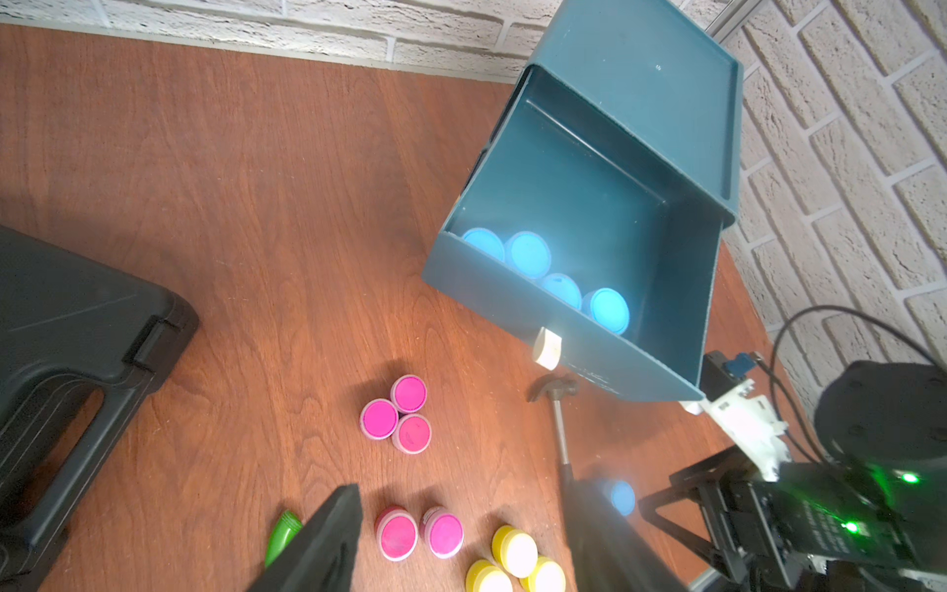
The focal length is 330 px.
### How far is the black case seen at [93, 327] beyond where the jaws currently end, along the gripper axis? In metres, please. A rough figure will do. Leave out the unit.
0.13

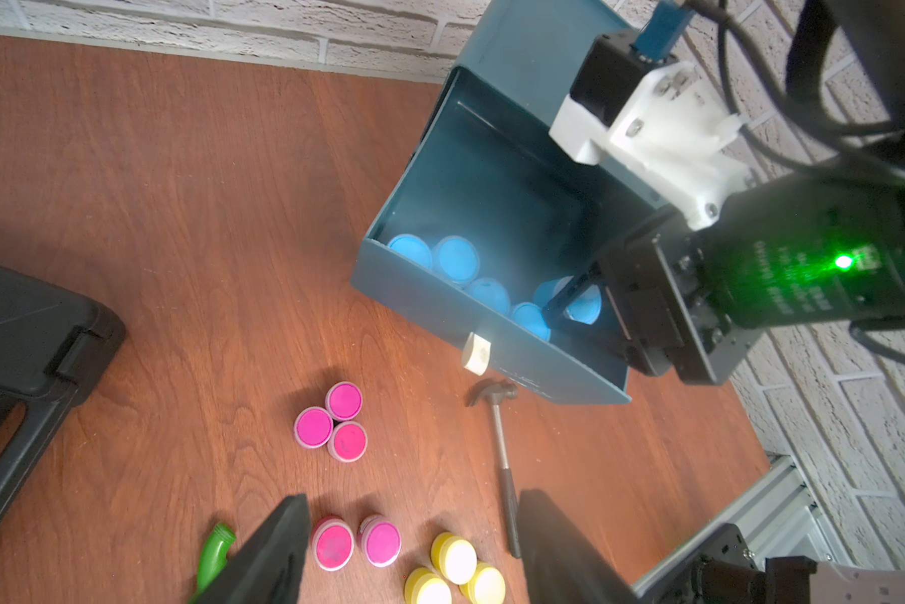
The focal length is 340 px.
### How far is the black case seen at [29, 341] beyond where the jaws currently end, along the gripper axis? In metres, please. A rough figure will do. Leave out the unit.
0.13

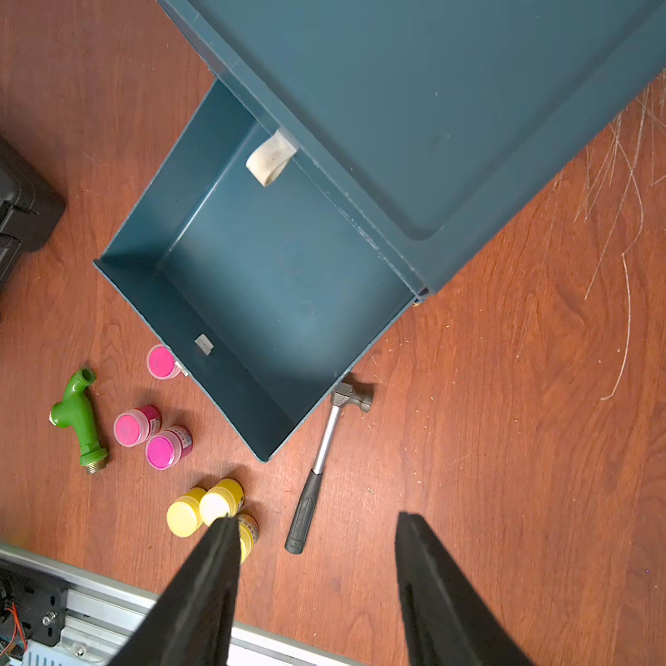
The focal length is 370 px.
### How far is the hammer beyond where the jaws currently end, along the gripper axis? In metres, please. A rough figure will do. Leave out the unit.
0.22

